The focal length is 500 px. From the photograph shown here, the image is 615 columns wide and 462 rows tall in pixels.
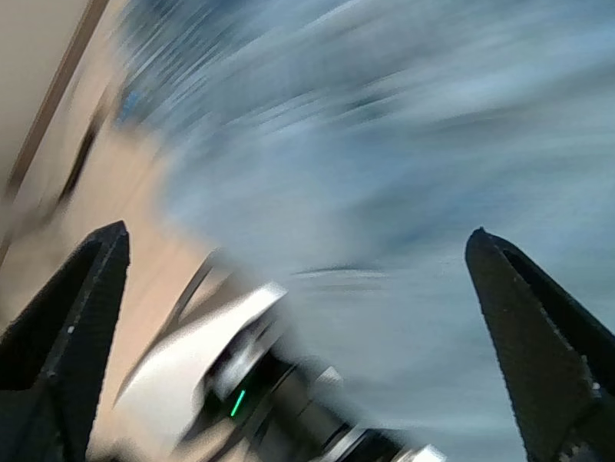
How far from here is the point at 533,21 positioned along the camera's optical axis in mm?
234

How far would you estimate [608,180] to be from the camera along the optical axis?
0.224 metres

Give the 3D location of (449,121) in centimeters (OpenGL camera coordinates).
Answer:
(7.3, 5.7, -26.2)

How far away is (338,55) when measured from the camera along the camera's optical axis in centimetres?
28.5

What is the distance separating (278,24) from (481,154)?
149 millimetres

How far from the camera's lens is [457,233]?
0.260 meters

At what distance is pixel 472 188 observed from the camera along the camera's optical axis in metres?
0.258

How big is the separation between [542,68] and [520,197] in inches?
2.35

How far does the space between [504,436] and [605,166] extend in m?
0.139

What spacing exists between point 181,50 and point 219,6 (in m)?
0.040

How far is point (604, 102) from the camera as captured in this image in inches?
8.77

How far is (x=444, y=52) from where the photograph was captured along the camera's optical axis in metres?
0.256

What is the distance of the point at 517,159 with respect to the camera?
24.5 centimetres

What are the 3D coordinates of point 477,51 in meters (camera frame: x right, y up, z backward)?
(0.082, 0.088, -0.248)

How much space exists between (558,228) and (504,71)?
79 millimetres

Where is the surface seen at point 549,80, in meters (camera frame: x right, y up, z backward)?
(0.110, 0.069, -0.234)

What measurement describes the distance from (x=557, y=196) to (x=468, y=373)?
0.099m

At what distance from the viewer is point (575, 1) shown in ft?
0.737
